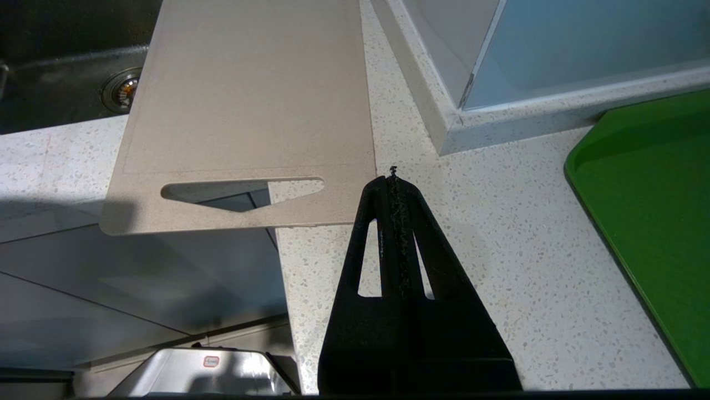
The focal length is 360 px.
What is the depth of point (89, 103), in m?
0.675
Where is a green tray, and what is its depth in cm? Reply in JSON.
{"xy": [637, 165], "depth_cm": 36.4}
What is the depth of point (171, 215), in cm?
32.7
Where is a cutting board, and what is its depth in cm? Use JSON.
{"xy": [250, 111], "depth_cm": 38.2}
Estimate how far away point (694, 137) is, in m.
0.383
